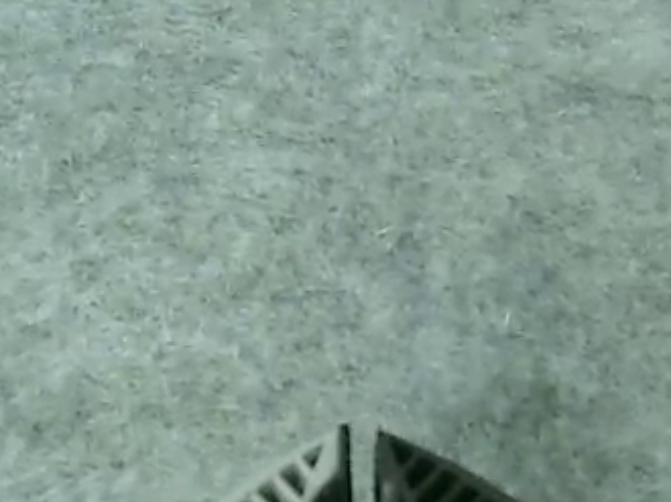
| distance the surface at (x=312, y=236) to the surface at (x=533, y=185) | 5.7 cm |
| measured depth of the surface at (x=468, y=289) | 20.8 cm |
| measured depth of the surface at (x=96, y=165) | 22.5 cm |
